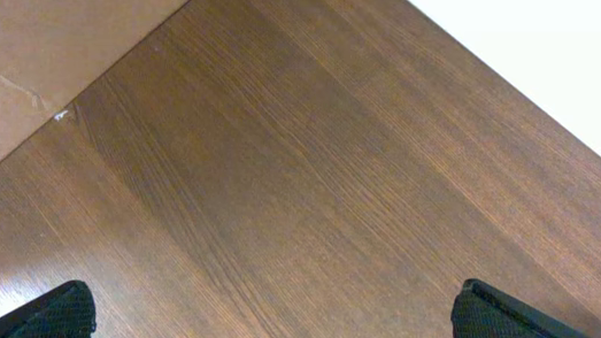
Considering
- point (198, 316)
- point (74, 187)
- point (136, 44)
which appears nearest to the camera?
point (198, 316)

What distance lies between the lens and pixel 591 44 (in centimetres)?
36.8

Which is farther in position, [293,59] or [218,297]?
[293,59]

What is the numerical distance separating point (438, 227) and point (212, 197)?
26.3 centimetres

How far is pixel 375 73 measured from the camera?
473 millimetres

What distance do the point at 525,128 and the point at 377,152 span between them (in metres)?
0.180

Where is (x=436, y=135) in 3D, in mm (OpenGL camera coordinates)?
(162, 41, -456)

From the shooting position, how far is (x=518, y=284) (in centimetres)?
41.9

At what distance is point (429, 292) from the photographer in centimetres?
41.7

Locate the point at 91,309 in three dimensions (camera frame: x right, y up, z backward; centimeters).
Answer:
(-5.3, -3.6, -9.2)

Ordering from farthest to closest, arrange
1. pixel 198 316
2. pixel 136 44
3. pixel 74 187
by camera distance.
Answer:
pixel 136 44
pixel 74 187
pixel 198 316

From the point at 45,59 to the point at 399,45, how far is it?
42.6 centimetres

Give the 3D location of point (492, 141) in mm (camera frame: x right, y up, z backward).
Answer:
(228, 32, -454)

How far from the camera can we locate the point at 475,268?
423 mm

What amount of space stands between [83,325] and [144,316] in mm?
365

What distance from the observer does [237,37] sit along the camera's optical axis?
19.05 inches

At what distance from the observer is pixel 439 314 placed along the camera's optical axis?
16.22 inches

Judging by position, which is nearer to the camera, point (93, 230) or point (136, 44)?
point (93, 230)

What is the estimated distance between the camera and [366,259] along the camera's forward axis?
0.424 meters

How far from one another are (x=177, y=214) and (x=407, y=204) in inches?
10.56

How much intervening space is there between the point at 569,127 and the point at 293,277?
37.1cm

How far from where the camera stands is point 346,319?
0.410 metres

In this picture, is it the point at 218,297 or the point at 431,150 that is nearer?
the point at 218,297
